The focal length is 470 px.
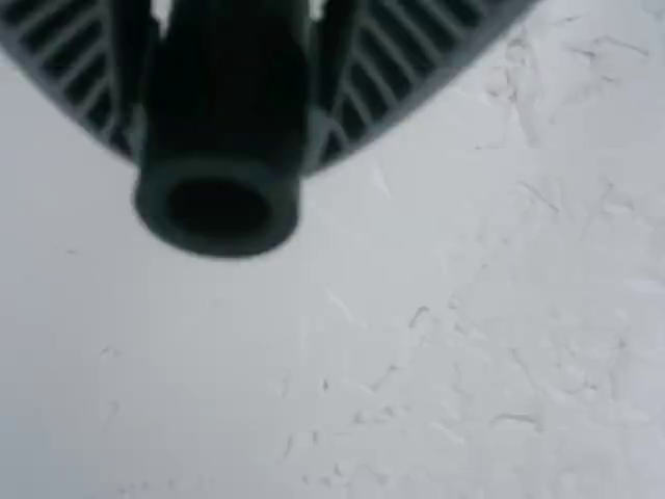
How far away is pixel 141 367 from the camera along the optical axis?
24.0 centimetres

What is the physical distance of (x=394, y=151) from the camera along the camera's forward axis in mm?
251

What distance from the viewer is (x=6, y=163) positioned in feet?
0.811

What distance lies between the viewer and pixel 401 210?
0.816ft

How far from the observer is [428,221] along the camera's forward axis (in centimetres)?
24.9

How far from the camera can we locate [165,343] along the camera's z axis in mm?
242

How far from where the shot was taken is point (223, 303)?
0.244 m

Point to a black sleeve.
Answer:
(218, 203)

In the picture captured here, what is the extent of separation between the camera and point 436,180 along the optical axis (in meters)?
0.250
